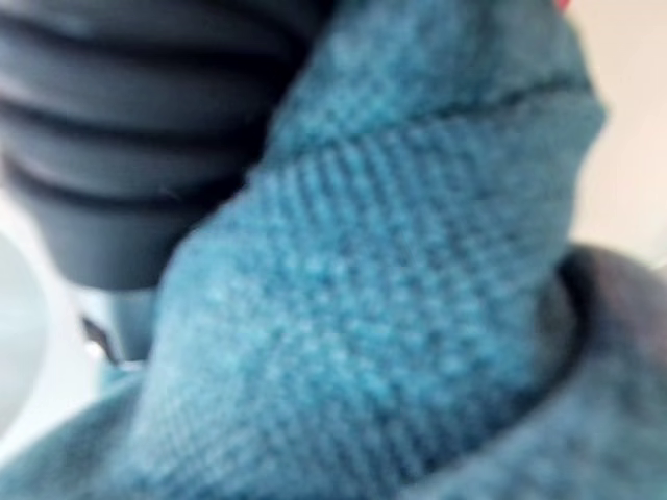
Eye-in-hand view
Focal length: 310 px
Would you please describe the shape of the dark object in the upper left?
It is rounded and ribbed, with several thick ridges running across it.

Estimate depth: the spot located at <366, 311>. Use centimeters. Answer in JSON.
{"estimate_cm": 4.1}

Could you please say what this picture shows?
It is a blurry close-up of bunched teal-blue textured fabric next to a dark, ribbed object, with a pale background behind them.

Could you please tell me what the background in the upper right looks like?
It is a plain, pale beige area that is out of focus.

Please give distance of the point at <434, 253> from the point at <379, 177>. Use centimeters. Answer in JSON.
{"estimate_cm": 1.3}

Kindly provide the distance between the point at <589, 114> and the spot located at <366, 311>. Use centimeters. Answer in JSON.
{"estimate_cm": 5.6}

